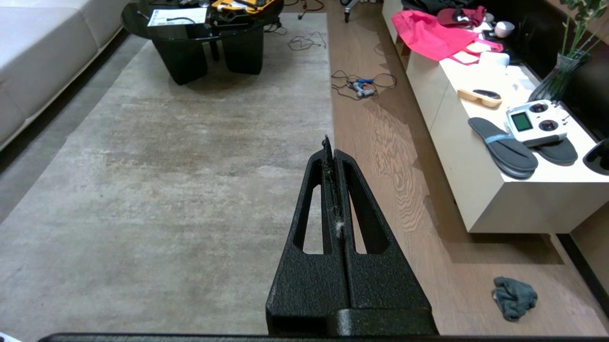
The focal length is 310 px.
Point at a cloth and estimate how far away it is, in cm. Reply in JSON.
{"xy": [515, 297], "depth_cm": 101.4}
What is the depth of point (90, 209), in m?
1.32
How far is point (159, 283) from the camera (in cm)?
111.3
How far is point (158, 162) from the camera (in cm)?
151.3
